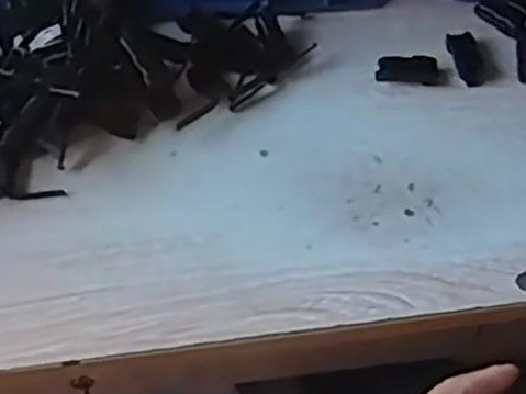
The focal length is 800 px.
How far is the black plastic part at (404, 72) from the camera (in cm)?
63.1
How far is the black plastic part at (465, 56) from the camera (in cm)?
64.1
